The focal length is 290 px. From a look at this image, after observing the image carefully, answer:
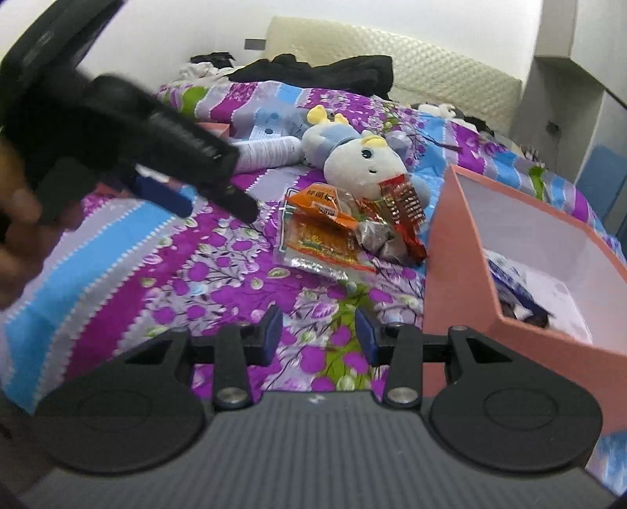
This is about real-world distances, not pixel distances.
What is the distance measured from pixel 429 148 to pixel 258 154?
421 millimetres

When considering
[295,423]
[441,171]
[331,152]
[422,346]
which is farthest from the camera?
[441,171]

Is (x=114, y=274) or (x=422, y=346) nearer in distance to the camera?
(x=422, y=346)

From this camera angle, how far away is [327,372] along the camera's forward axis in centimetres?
21.3

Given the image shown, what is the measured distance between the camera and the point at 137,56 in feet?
3.71

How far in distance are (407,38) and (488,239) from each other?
1782 mm

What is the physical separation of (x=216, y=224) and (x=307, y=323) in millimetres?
191

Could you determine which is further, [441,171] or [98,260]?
[441,171]

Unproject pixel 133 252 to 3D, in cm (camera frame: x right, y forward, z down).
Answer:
(-20.7, 27.8, 1.1)

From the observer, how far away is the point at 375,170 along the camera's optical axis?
0.42m

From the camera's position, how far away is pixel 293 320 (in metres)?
0.26

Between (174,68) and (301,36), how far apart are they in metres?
0.90

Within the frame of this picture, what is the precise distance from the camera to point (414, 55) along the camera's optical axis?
5.165 ft

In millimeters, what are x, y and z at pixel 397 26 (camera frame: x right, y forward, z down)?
(545, 1534, -1481)

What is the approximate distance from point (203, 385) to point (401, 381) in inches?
6.91

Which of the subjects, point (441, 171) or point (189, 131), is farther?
point (441, 171)

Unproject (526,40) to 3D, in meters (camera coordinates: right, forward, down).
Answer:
(1.512, 1.296, -1.466)

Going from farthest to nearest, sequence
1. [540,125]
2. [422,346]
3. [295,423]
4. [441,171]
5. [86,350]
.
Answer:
[540,125]
[441,171]
[86,350]
[422,346]
[295,423]

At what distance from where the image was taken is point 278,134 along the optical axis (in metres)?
0.63

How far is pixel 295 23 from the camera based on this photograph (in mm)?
1607

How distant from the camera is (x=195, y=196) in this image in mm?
407

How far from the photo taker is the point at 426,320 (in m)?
0.27

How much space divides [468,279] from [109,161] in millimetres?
235
